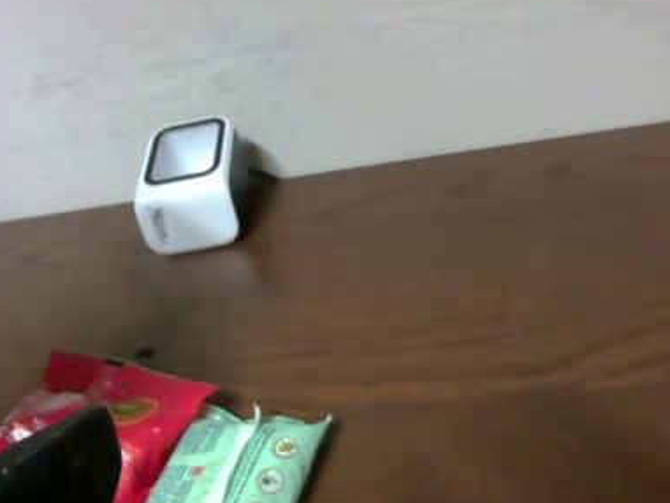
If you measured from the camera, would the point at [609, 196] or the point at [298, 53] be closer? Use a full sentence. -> Of the point at [609, 196] and the point at [298, 53], the shallower in depth is the point at [609, 196].
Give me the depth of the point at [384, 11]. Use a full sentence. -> The camera sees the point at [384, 11] at a depth of 53.3 cm.
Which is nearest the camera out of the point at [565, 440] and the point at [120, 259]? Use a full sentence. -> Looking at the point at [565, 440] and the point at [120, 259], what sits nearer the lens is the point at [565, 440].
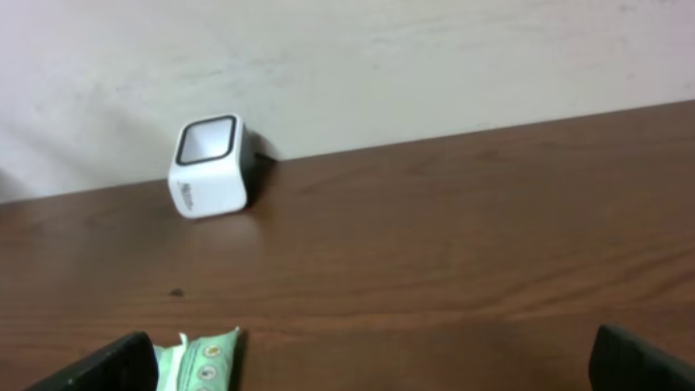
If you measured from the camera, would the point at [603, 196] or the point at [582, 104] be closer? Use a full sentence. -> Of the point at [603, 196] and the point at [582, 104], the shallower in depth is the point at [603, 196].
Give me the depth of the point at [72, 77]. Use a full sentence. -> The camera sees the point at [72, 77] at a depth of 60.6 cm.
